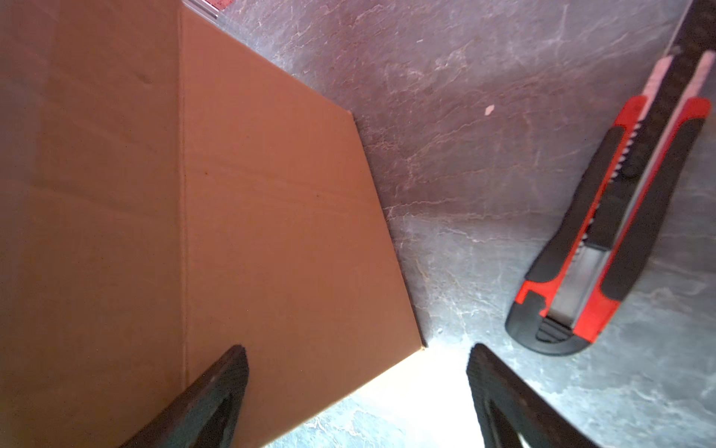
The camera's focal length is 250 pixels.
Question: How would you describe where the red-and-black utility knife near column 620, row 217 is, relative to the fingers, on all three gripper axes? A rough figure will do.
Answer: Right 14 centimetres / up 3 centimetres / forward 5 centimetres.

